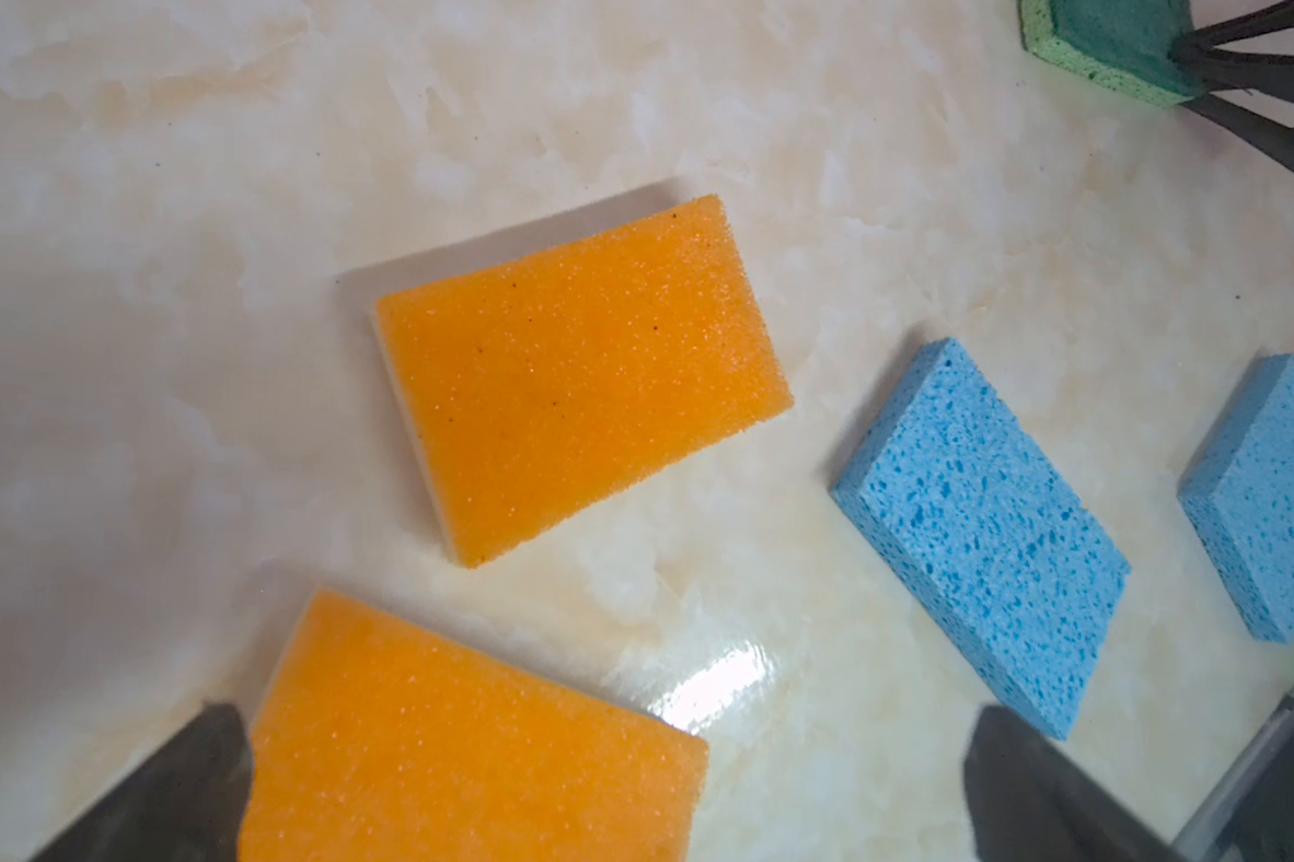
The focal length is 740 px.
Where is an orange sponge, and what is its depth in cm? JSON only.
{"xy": [580, 362], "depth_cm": 21.0}
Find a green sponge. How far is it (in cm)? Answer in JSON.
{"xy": [1106, 2], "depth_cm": 36.7}
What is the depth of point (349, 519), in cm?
19.6
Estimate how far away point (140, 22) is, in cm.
19.9
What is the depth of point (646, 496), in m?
0.232
